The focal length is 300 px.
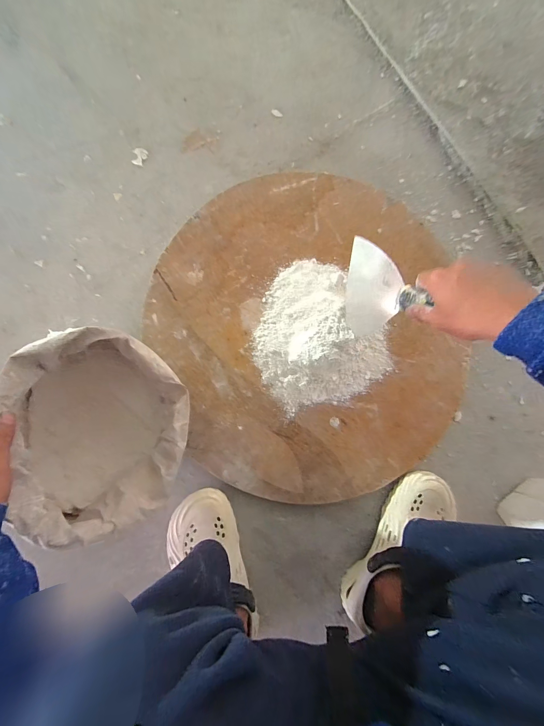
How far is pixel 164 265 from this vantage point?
21.42 inches

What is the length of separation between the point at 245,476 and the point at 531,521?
46.9cm

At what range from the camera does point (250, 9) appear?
60.7 centimetres

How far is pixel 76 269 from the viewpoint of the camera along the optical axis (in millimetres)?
554

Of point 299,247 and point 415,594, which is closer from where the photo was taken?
point 415,594

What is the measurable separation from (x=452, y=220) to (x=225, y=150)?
464 mm

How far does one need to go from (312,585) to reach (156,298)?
0.574m

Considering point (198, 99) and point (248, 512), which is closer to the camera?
point (248, 512)

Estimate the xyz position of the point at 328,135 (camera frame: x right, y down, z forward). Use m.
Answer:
(0.111, -0.449, 0.596)

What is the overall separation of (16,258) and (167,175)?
31.5 centimetres

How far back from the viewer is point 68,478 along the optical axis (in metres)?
0.431

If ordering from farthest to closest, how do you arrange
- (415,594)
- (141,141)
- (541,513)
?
(141,141) > (541,513) > (415,594)

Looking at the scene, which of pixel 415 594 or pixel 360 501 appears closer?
pixel 415 594

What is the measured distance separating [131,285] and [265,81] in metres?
0.479

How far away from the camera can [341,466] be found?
0.528 m

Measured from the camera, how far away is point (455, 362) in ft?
1.784

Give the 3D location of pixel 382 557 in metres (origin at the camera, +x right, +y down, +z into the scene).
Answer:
(0.170, 0.299, 0.464)

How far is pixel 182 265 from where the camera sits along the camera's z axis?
1.788ft

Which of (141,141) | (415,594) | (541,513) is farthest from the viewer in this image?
(141,141)

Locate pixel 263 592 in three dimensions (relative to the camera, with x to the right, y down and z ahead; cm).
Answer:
(-1.5, 39.8, 52.3)

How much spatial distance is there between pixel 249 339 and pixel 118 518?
32.2 cm

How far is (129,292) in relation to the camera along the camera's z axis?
0.557 m

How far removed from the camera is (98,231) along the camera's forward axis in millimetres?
561
